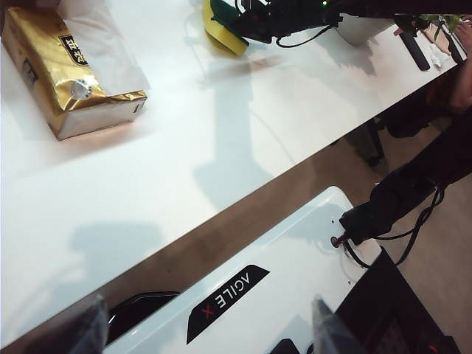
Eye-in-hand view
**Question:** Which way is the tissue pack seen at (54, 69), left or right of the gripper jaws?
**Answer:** Left.

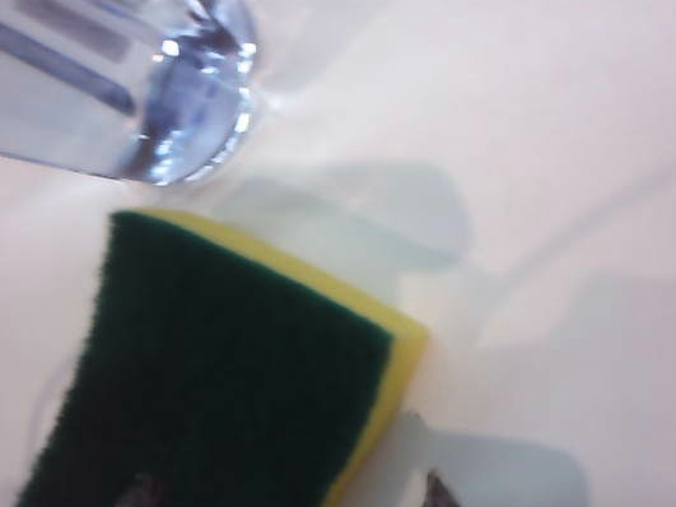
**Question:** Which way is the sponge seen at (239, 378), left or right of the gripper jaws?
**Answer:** Left.

